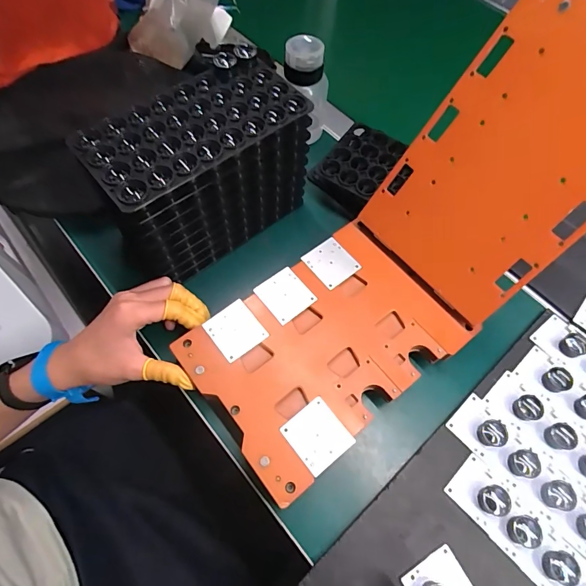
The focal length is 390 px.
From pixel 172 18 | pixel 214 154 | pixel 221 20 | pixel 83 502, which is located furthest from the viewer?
pixel 221 20

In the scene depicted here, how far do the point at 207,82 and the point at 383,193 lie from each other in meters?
0.197

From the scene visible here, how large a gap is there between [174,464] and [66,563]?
0.152 metres

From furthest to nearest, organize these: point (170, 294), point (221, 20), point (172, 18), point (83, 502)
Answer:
point (221, 20) > point (83, 502) > point (172, 18) > point (170, 294)

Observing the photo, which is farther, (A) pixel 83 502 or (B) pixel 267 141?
(A) pixel 83 502

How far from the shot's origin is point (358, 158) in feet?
1.487

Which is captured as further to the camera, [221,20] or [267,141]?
[221,20]

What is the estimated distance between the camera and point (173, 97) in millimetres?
347

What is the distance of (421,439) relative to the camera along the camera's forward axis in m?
0.359

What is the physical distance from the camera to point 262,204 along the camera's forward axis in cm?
42.0

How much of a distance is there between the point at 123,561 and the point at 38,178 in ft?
1.516

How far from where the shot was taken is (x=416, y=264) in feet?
1.262

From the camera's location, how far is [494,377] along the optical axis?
0.383m

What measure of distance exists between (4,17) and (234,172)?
29.4cm

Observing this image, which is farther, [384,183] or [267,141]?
[384,183]

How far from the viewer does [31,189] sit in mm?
441

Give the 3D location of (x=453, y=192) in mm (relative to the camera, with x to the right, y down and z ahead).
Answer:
(147, -91, 355)

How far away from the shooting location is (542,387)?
0.376 m

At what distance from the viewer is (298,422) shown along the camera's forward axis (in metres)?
0.331

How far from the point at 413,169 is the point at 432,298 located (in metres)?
0.127

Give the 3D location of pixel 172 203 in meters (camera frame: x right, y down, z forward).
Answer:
(-0.102, -0.075, 0.326)

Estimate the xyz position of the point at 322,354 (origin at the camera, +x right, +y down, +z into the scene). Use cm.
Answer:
(2.7, 5.7, 36.0)

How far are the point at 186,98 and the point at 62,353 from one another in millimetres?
258
